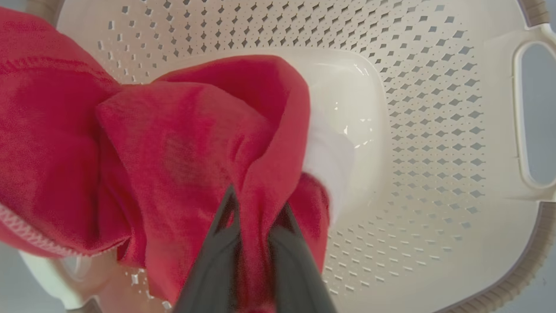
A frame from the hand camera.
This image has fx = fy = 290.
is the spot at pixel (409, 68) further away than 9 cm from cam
Yes
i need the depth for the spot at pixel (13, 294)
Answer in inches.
Looks like 8.6 in.
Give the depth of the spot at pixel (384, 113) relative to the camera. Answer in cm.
I'd say 24.9 cm.
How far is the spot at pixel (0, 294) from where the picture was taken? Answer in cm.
About 21.4 cm from the camera.
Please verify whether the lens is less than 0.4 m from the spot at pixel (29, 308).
Yes
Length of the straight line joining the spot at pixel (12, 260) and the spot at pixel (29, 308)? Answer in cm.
About 4.6 cm.
